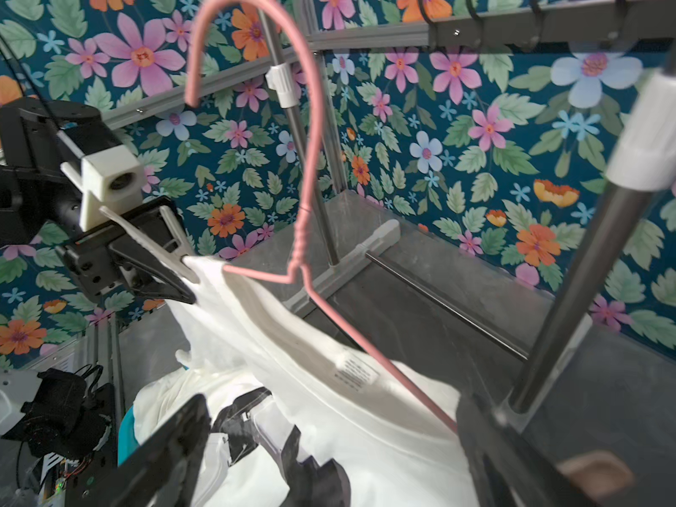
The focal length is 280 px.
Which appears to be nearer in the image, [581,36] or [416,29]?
[581,36]

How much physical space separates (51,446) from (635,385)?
0.839 m

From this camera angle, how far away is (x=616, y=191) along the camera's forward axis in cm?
16.7

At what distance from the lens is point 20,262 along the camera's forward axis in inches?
22.98

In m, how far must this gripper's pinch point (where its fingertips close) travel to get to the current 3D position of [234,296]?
0.114

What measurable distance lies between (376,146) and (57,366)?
91.4 centimetres

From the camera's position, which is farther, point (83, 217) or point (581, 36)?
point (581, 36)

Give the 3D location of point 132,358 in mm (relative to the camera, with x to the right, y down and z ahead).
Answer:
(-458, 216, 615)

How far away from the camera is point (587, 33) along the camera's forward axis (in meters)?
0.309

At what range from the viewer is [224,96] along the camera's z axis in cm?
67.2

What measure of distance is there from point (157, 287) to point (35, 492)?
0.508 meters

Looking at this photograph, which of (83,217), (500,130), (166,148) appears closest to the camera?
(83,217)

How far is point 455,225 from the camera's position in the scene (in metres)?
0.646

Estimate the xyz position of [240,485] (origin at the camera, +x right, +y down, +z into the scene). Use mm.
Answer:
(-99, 217, 286)

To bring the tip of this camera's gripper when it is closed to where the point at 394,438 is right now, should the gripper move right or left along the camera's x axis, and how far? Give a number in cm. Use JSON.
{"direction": "right", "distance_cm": 3.8}

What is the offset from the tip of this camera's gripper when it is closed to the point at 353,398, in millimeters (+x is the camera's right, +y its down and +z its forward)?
(13, 38, 88)

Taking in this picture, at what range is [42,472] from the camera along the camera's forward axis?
0.475m

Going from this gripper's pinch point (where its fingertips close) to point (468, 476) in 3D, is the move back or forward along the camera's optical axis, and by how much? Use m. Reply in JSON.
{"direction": "forward", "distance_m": 0.070}

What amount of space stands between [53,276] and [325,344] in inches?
30.59

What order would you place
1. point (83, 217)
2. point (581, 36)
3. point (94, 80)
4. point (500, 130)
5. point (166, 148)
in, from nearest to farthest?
1. point (83, 217)
2. point (581, 36)
3. point (500, 130)
4. point (94, 80)
5. point (166, 148)

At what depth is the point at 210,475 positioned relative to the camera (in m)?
0.296

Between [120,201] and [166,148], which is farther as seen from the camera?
[166,148]

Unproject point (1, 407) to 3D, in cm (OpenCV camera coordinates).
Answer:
(-44.6, 19.0, 36.3)

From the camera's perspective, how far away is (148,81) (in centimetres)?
57.3

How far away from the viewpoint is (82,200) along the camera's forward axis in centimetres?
26.1

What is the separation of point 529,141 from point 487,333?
280 millimetres

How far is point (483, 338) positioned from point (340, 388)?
1.292 feet
